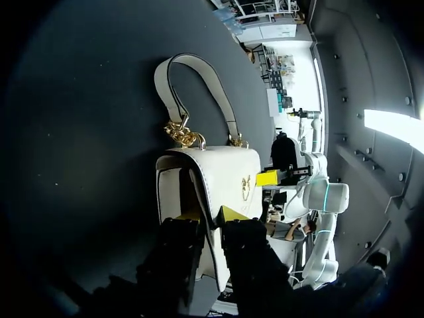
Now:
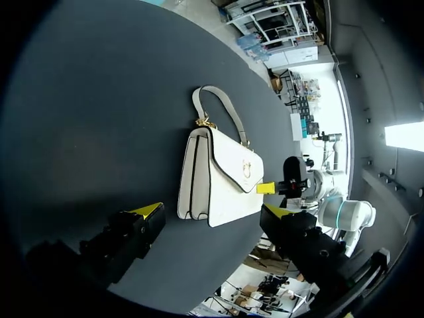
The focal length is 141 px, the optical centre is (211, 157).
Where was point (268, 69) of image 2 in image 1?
[241, 43]
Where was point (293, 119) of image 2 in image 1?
[269, 94]
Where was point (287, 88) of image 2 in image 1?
[260, 62]
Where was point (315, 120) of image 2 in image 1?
[287, 95]
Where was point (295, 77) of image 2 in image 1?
[268, 51]
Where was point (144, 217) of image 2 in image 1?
on the gripper
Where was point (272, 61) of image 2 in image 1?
[246, 35]
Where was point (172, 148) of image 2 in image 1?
[127, 189]
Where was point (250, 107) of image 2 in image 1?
[235, 85]
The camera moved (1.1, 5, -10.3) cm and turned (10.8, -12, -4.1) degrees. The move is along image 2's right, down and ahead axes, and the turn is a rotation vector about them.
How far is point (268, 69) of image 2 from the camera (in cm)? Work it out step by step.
Same point in image 1: (241, 43)
Lens distortion: too large to triangulate
Estimated depth ≈ 415.7 cm
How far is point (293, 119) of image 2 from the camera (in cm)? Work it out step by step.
Same point in image 1: (269, 94)
Lens distortion: too large to triangulate
Estimated depth ≈ 138.2 cm
